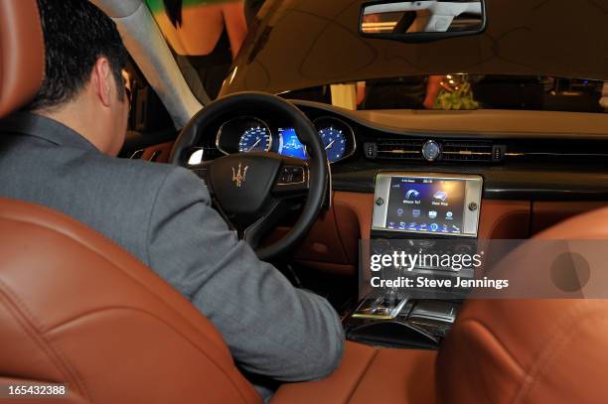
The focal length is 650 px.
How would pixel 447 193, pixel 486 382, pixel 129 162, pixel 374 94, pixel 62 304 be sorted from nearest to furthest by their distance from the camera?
pixel 486 382 → pixel 62 304 → pixel 129 162 → pixel 447 193 → pixel 374 94

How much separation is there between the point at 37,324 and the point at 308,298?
0.47m

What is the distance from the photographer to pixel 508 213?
2102 mm

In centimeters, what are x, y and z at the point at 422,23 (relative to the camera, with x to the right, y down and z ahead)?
(43, -64, 233)

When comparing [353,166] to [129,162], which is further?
[353,166]

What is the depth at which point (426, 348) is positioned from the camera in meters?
1.44

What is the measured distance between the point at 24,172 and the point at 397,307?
45.4 inches

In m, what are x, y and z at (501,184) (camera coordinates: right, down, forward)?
(0.64, -0.06, 2.09)

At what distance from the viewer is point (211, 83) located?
3043 millimetres

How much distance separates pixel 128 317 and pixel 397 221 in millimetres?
1493

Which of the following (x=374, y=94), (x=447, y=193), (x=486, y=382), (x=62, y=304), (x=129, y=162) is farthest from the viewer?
(x=374, y=94)

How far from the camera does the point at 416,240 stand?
2.15 metres

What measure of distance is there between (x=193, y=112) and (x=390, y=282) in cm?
99

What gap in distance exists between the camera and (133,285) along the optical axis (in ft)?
2.50

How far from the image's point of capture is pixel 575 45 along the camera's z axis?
2.24 metres

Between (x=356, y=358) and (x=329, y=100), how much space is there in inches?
60.2

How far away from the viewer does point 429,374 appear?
3.60 ft

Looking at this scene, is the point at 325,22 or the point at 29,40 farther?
the point at 325,22

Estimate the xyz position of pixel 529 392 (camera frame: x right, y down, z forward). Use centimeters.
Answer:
(20, 17, 56)

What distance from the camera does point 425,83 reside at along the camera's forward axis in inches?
95.4

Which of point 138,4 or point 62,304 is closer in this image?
point 62,304

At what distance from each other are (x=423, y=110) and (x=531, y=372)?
191 cm

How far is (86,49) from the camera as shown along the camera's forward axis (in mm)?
971
